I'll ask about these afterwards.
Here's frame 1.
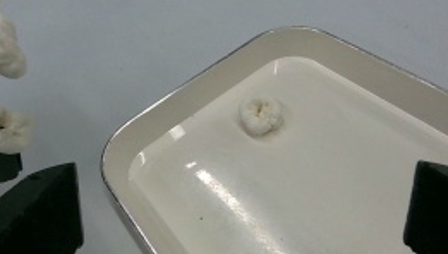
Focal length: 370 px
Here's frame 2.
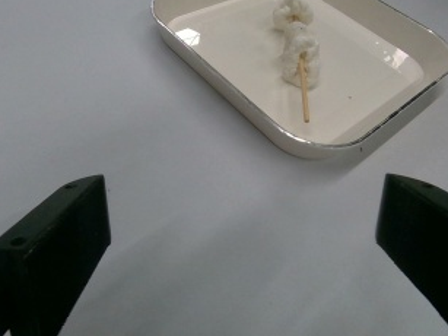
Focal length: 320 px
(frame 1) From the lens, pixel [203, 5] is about 0.30 meters away.
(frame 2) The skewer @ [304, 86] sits 0.18 meters from the camera.
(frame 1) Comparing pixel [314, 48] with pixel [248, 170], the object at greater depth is pixel [314, 48].
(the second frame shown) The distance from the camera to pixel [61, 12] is 0.20 meters.
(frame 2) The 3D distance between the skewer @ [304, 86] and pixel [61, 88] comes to 0.13 meters.
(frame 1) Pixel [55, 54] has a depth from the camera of 0.30 meters.
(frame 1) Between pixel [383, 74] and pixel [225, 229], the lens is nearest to pixel [225, 229].
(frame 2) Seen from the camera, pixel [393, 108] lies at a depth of 0.19 meters.
